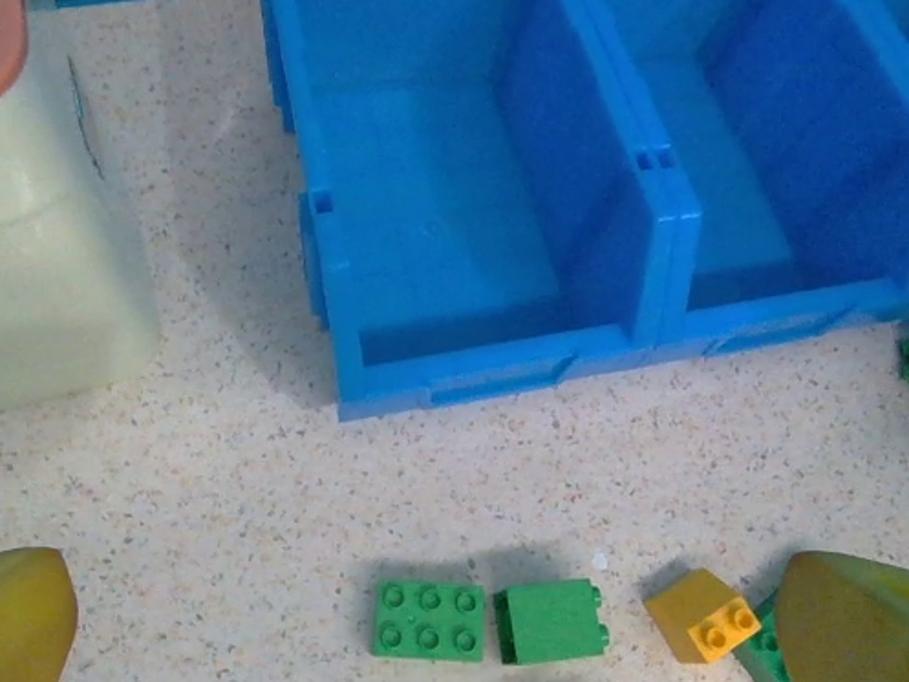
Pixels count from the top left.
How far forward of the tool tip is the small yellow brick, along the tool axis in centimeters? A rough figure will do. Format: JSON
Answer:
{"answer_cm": 16}
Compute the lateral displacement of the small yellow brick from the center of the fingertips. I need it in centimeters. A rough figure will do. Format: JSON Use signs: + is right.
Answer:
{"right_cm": 13}
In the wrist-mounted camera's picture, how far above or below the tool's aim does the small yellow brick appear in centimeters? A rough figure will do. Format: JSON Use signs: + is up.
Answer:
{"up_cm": -18}
